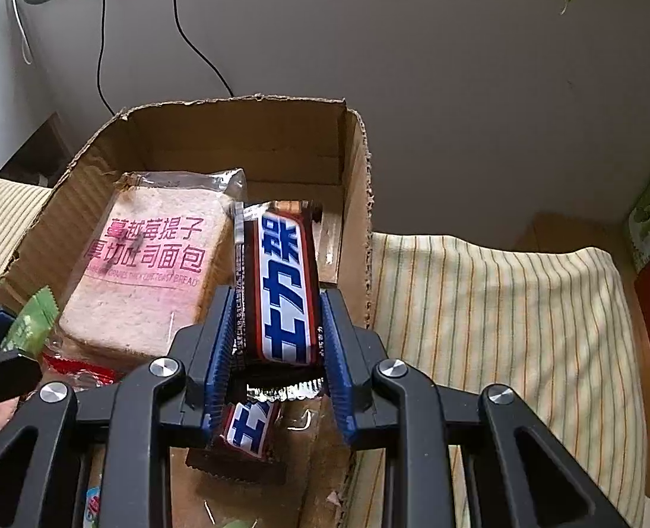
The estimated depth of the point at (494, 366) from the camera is 18.1 centimetres.
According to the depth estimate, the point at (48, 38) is 40.8 centimetres from the camera.
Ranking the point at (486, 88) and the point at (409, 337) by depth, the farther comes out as the point at (486, 88).
